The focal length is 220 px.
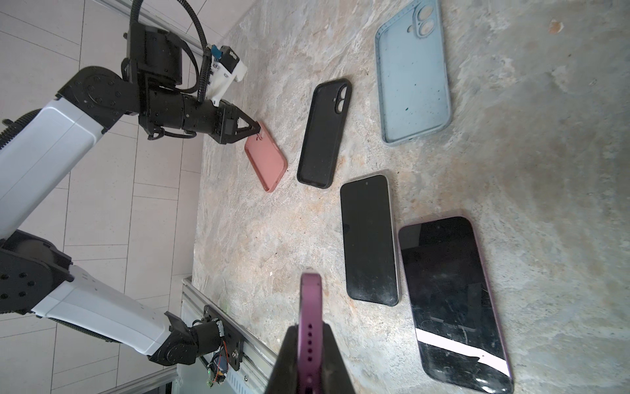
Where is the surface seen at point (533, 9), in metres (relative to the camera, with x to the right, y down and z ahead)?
(0.198, -0.163, 0.191)

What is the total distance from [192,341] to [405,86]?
0.56 meters

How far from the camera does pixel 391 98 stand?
0.27 metres

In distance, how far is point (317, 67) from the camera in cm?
37.3

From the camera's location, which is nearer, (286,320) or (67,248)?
(286,320)

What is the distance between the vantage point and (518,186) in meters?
0.19

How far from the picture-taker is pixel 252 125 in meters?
0.46

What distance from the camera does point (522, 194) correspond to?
18.8cm

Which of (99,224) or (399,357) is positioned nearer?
(399,357)

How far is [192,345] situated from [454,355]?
1.533ft

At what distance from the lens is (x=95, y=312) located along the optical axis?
1.085ft

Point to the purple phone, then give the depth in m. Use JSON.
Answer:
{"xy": [310, 299], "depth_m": 0.079}

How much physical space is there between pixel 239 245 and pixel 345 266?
0.30 metres

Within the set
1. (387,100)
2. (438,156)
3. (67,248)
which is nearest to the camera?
(438,156)

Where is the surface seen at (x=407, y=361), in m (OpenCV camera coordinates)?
(0.116, 0.154, 0.244)

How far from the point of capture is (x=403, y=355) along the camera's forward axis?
24.8 cm

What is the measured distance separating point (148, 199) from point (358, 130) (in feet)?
2.21

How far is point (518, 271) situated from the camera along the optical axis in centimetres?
18.7
